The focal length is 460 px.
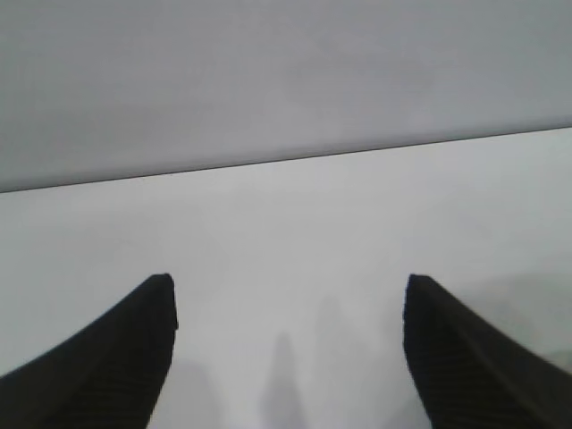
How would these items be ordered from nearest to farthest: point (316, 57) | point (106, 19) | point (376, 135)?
point (106, 19)
point (316, 57)
point (376, 135)

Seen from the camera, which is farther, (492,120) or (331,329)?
(492,120)

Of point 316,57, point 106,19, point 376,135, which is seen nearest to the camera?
point 106,19

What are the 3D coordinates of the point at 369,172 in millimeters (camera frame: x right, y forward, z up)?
(58, 344, 22)

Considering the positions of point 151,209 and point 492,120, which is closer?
point 151,209

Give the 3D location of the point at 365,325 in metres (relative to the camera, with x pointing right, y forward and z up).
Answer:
(0.046, 0.288, -0.077)

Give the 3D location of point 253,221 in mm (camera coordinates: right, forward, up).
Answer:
(-26, 312, -13)

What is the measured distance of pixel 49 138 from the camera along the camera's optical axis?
27.9 cm

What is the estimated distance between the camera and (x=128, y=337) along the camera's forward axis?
3.58 inches

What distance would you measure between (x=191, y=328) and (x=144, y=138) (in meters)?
0.124

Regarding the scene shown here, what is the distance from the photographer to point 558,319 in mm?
307

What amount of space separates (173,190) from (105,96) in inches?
3.02

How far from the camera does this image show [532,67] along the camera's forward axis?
33.1 cm

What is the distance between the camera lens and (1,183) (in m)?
0.301

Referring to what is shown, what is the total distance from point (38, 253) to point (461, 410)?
0.267 meters

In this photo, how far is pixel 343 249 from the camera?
31.1 cm

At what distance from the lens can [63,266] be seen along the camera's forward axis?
11.02 inches

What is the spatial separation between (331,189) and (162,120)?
0.410 feet

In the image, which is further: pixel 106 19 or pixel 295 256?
pixel 295 256

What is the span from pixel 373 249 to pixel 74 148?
0.204 metres

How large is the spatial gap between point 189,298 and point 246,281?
1.40 inches

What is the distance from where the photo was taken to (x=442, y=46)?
0.295 metres

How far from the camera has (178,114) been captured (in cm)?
28.9
